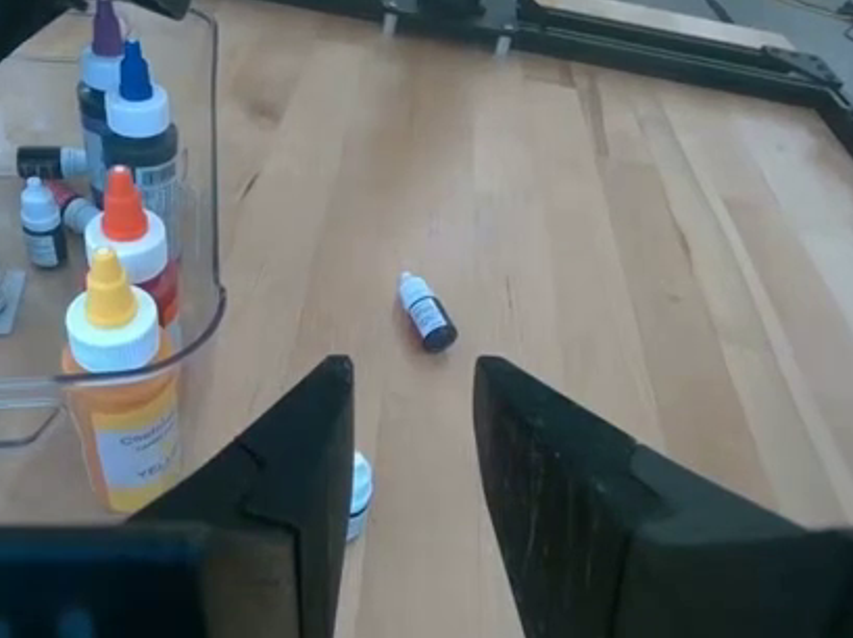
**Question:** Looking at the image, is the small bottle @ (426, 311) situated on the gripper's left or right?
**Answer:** right

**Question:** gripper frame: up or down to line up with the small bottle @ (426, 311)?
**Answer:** down

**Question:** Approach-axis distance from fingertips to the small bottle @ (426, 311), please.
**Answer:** 0.22 metres

